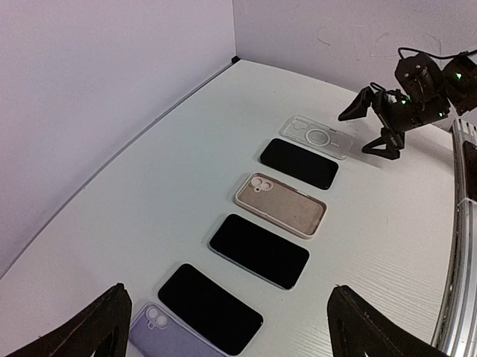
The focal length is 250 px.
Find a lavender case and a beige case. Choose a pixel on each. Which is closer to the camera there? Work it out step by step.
Lavender case: at (160, 335), depth ≈ 29.7 cm
Beige case: at (281, 204), depth ≈ 42.5 cm
Depths: 29.7 < 42.5
Closer to the camera: lavender case
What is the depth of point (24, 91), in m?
0.32
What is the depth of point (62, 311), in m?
0.32
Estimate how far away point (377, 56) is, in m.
0.56
